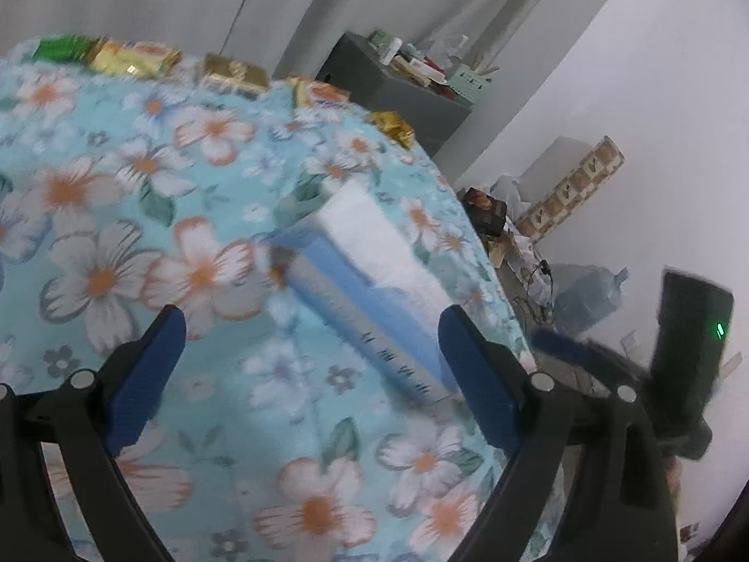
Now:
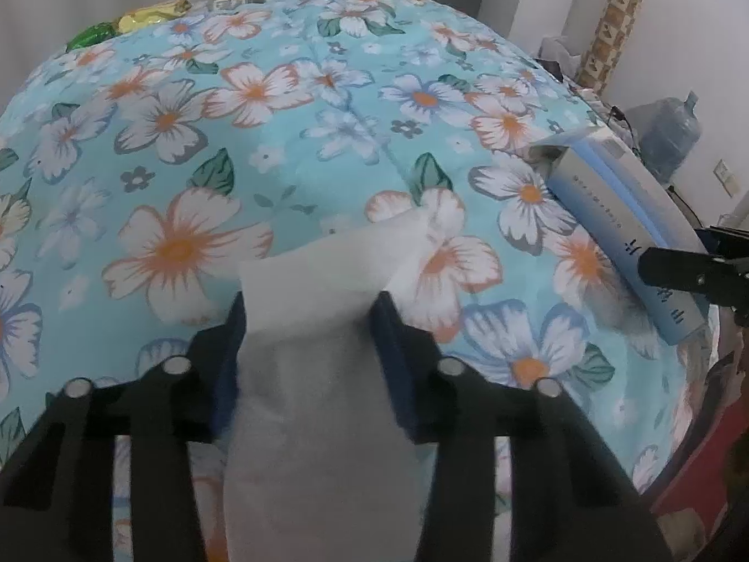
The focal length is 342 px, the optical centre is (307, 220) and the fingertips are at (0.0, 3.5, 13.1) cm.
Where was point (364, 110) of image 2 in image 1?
[306, 346]
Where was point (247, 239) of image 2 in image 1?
[166, 481]
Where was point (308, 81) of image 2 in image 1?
[262, 277]
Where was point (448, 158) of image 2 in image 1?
[365, 421]
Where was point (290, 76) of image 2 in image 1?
[245, 259]
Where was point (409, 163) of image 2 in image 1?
[330, 427]
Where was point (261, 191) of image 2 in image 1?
[186, 427]
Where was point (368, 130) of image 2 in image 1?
[304, 374]
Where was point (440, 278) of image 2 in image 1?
[323, 538]
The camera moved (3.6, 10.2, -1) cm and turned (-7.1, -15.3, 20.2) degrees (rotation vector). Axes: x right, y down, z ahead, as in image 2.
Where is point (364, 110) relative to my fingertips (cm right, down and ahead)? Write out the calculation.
Same point in image 1: (306, 346)
Lens distortion: small
With the camera's turn undone = (306, 346) rotated by (7.1, 15.3, -20.2) degrees = (434, 282)
Disparity in y = 282 − 110 = 172 px
Pixels from centre = 282 − 220 = 62 px
Depth = (focal length × move down − pixels from centre × move ahead) ÷ disparity = (342 × 10.2 − 62 × (-1)) ÷ 172 = (3488.4 − (-62)) ÷ 172 = 3550.4 ÷ 172 = 20.6 cm
Right of the camera ≈ 3.6 cm
Down from the camera ≈ -7.0 cm
Offset = (right, down, depth) − fingertips = (3.6, -7.0, 20.6) − (0.0, 3.5, 13.1) = (3.6, -10.5, 7.5) cm
If I closed now, would that point be between the fingertips? no
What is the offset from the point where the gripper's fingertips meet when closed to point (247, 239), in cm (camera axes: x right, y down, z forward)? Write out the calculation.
Same point in image 1: (166, 481)
Lens distortion: too large to triangulate
Depth by eye ≈ 13.9 cm
Right of the camera = (x − centre x) × depth ÷ focal length = (247 − 307) × 13.9 ÷ 342 = -2.4 cm
Down from the camera = (y − centre y) × depth ÷ focal length = (239 − 220) × 13.9 ÷ 342 = 0.8 cm
Offset = (right, down, depth) − fingertips = (-2.4, 0.8, 13.9) − (0.0, 3.5, 13.1) = (-2.4, -2.7, 0.8) cm
If I closed now, would that point be between the fingertips? no
